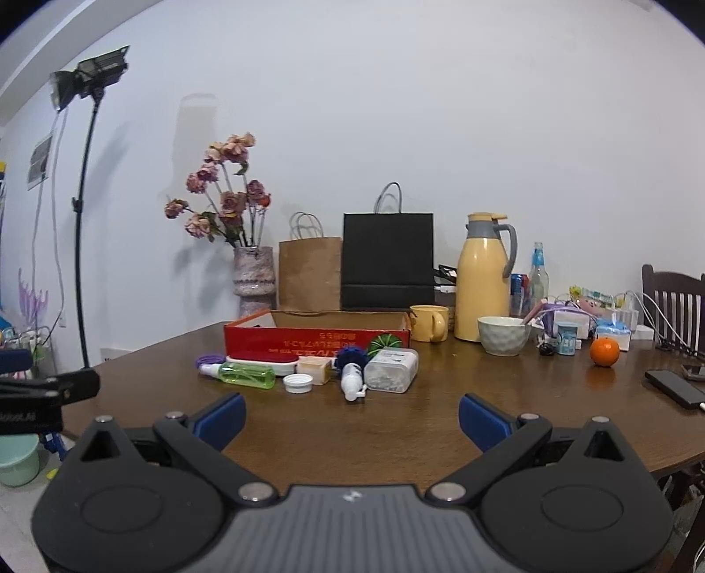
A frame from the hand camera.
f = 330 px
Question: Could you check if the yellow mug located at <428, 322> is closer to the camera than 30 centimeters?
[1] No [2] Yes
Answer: 1

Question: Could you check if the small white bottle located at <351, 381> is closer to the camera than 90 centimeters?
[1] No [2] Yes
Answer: 2

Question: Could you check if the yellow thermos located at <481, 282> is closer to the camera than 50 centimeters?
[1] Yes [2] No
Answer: 2

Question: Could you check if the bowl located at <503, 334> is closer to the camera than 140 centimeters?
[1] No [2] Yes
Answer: 2

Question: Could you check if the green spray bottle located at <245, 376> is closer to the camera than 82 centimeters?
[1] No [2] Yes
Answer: 2

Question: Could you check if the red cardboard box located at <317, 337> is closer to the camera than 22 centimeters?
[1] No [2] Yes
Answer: 1

